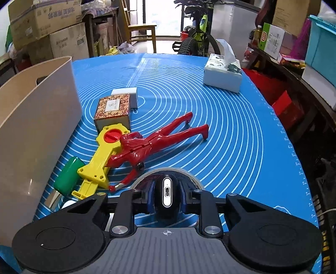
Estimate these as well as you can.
Would the tissue box near (223,76) be farther from the viewpoint than pixel (278,196)?
Answer: yep
How far is the yellow toy gun near (101,156) from where the picture was taken? Use centimetres. A rough figure will do.
Answer: 18 centimeters
Next, the distance between the blue mat near (231,126) and the black earbud case near (167,198). Use centimetres. A rough figure will do.
Answer: 20 centimeters
camera to the blue mat near (231,126) distance pls
Use centimetres. A rough figure will do.
Answer: 26 centimeters
Camera distance of the green cylinder near (67,176)? Use centimetres. A rough figure will do.
Answer: 16 centimeters
How far apart are the yellow toy gun near (101,156) and the white box near (133,97) in real space, point to point? Use centimetres. A rough figure will do.
Answer: 13 centimeters
